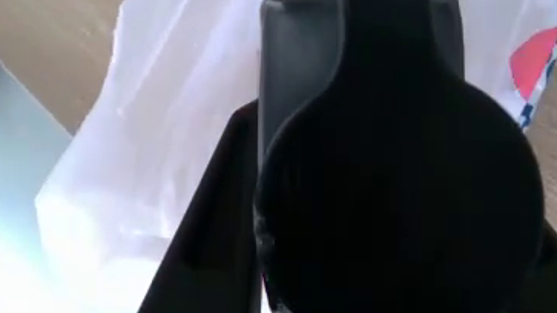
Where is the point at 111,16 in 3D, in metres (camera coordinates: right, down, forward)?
(-0.120, -0.102, 0.364)

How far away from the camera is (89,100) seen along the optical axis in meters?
0.369

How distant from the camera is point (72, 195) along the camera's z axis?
0.224m

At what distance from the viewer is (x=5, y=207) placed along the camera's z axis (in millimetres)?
1591

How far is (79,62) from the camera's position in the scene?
0.378 meters

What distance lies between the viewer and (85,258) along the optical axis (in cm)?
21.6

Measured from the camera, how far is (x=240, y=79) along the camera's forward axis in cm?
25.9

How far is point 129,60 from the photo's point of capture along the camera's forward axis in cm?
23.7

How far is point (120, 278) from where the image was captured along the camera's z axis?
0.204 m

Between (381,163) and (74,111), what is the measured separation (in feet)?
1.169

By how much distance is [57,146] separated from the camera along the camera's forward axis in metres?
1.492

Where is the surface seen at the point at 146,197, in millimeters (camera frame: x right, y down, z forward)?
(-61, 19, 238)

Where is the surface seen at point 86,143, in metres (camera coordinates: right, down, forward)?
(-0.086, -0.006, 0.229)

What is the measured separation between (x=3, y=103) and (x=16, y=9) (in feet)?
4.558

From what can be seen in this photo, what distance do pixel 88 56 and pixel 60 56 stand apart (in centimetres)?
3.1

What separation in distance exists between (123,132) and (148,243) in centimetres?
5.4

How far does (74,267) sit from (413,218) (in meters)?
0.188

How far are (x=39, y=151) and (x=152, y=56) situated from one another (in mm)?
1462
